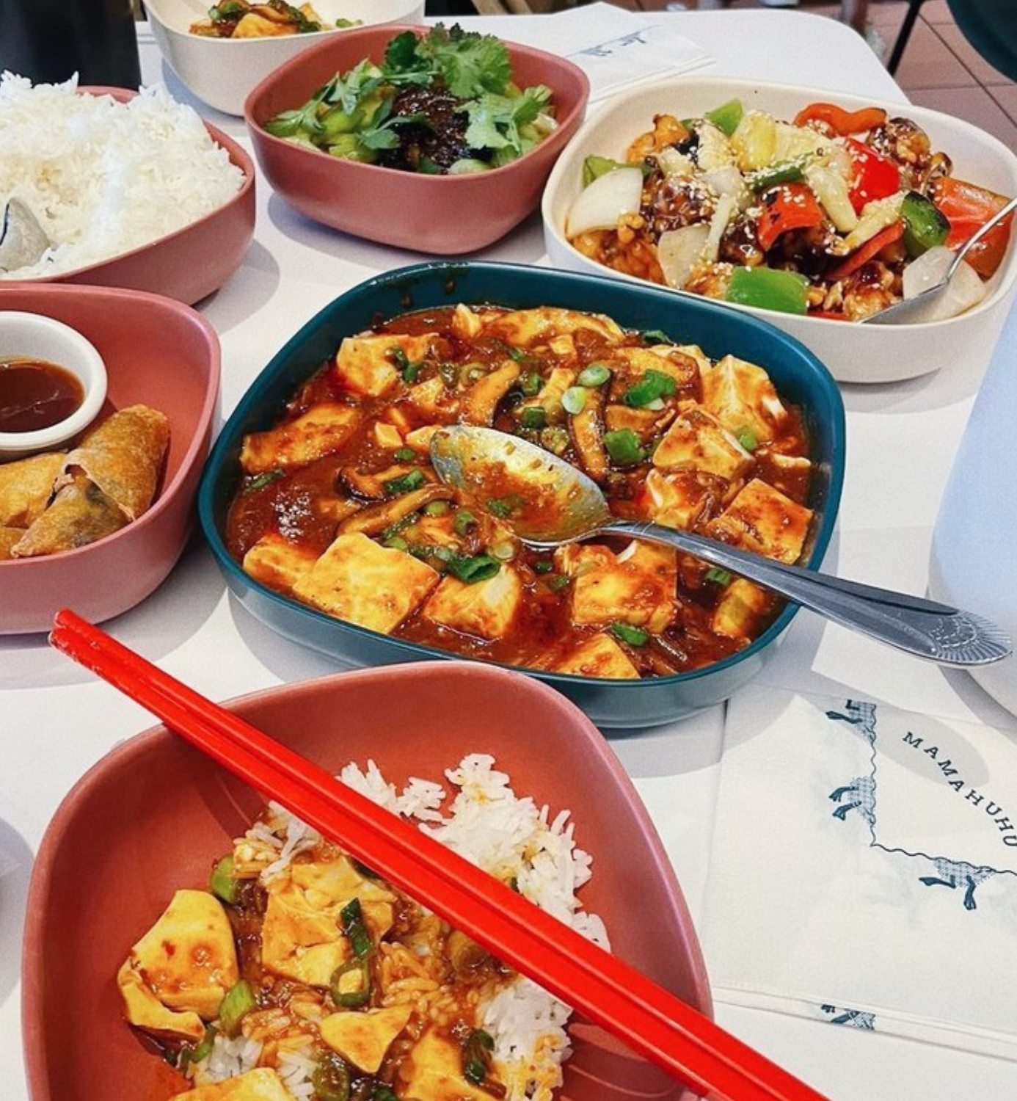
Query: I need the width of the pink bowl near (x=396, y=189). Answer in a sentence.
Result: The span of the pink bowl near (x=396, y=189) from edge to edge is 12.3 cm.
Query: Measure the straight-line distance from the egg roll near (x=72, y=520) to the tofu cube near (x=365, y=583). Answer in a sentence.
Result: The distance separating the egg roll near (x=72, y=520) and the tofu cube near (x=365, y=583) is roughly 9.7 cm.
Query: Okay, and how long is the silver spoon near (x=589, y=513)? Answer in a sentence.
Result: In the real world, the longest dimension of the silver spoon near (x=589, y=513) is about 20.2 cm.
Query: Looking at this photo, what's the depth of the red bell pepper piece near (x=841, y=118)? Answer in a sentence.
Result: The red bell pepper piece near (x=841, y=118) lies at roughly 75.2 cm from the camera.
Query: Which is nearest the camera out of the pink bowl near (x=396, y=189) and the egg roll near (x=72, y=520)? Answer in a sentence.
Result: Between the pink bowl near (x=396, y=189) and the egg roll near (x=72, y=520), the one that comes first in depth is the egg roll.
